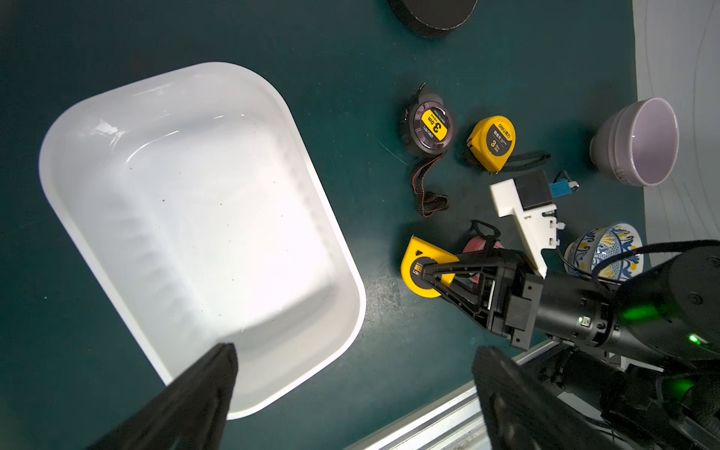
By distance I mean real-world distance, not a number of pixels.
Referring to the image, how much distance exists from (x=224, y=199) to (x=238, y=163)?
3.5 cm

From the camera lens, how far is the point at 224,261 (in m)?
0.247

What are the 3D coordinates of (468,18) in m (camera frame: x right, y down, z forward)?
(0.141, -0.236, 0.317)

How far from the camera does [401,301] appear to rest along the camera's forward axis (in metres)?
0.315

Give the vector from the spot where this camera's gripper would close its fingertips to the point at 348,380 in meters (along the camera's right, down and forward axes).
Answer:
(-0.009, 0.131, 0.206)

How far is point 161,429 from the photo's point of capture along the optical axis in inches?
2.44

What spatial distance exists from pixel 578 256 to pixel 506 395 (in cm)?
40.0

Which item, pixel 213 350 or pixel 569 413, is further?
pixel 213 350

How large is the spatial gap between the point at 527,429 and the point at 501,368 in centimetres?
1.5

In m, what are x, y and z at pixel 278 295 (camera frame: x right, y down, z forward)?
(-0.082, 0.076, 0.266)

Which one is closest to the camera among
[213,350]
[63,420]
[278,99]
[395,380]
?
[213,350]

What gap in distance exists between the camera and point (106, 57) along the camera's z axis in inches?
8.27

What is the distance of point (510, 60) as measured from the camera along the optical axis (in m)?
0.342

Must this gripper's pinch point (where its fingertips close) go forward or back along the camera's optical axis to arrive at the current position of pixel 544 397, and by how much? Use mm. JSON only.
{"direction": "back", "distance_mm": 27}

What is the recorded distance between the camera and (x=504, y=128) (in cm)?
31.3

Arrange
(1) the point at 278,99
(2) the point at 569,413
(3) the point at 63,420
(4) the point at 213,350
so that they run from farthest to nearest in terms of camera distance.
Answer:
(3) the point at 63,420 > (1) the point at 278,99 > (4) the point at 213,350 > (2) the point at 569,413

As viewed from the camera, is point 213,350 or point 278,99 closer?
point 213,350

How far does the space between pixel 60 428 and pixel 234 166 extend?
26.1 centimetres

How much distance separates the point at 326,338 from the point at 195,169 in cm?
19.2

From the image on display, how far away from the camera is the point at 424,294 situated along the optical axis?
11.22 inches

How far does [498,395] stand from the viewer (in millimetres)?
82

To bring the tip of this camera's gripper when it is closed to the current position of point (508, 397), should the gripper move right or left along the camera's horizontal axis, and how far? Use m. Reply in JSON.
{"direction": "right", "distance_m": 0.047}

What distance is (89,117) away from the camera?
0.168 metres

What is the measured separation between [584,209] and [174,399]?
0.542 m

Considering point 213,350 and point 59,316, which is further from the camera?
point 59,316

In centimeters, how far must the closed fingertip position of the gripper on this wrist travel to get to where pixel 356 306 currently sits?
14.3

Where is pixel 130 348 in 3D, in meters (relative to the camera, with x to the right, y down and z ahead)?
(-0.206, 0.111, 0.230)
